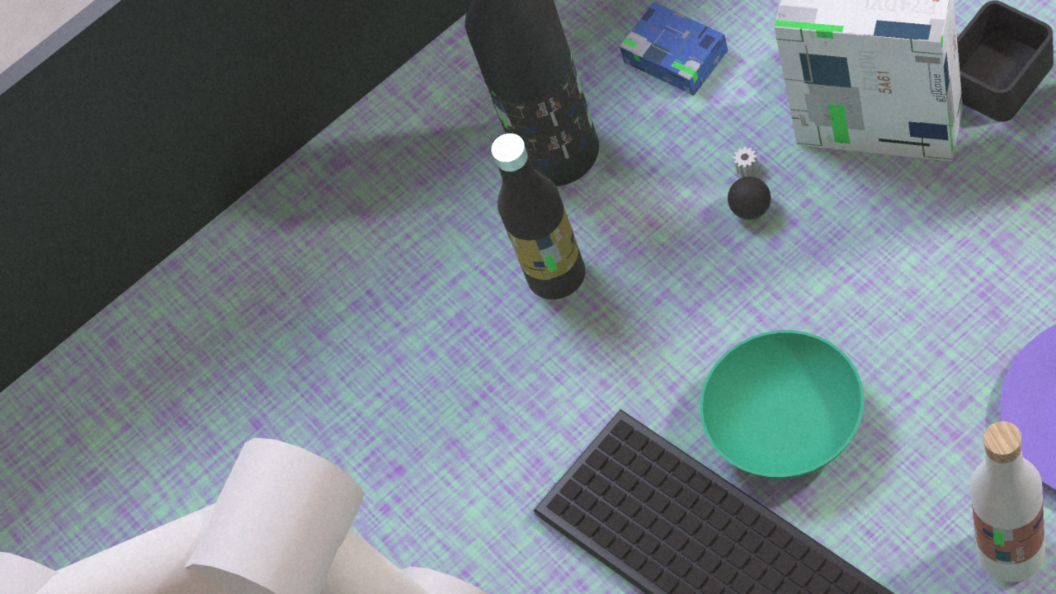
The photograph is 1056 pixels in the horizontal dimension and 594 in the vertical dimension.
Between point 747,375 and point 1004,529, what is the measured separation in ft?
1.085

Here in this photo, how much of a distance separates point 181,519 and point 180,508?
18.89 inches

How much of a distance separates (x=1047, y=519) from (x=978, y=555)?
2.90 inches

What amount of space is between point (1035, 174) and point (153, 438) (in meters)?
0.907

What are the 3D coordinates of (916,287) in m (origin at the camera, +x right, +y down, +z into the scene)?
(0.373, -0.009, 2.311)

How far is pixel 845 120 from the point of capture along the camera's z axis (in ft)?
7.728

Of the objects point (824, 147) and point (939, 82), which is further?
point (824, 147)

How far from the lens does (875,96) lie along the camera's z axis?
90.71 inches

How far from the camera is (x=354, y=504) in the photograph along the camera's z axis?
6.142ft

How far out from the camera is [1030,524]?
2.051 meters

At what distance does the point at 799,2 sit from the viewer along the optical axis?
2252mm

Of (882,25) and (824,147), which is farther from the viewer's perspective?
(824,147)

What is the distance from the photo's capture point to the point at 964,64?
7.938 feet

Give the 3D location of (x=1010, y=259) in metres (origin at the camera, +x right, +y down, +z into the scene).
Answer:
(0.461, -0.036, 2.306)

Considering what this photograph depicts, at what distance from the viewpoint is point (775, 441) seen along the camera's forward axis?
2.256m

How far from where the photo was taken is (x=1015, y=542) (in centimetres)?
207.2

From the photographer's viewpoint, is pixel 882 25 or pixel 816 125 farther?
pixel 816 125
